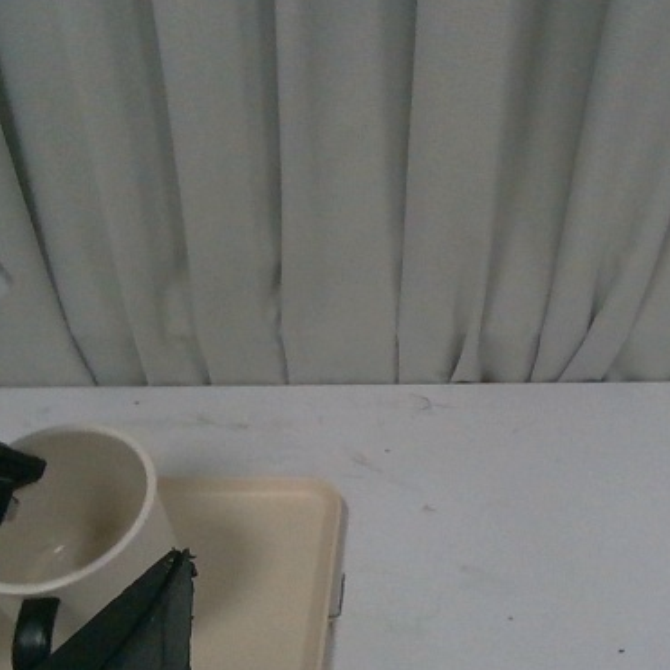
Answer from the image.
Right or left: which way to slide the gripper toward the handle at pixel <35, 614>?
Left
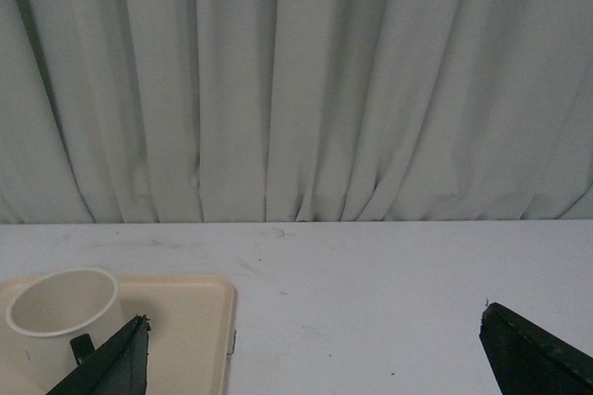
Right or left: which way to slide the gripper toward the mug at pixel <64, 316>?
Left
